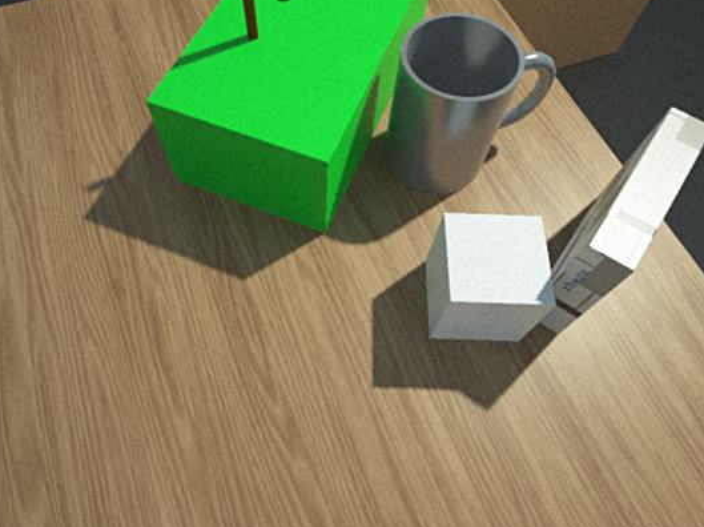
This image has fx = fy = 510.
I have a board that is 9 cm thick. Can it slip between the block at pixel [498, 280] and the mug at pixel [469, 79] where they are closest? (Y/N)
N
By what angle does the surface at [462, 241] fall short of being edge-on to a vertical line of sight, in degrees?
90
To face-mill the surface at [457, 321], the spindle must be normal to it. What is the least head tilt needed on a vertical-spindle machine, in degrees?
90
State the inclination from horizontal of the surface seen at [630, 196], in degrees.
1
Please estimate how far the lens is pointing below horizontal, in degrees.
61
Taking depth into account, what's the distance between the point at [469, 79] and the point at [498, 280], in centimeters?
16
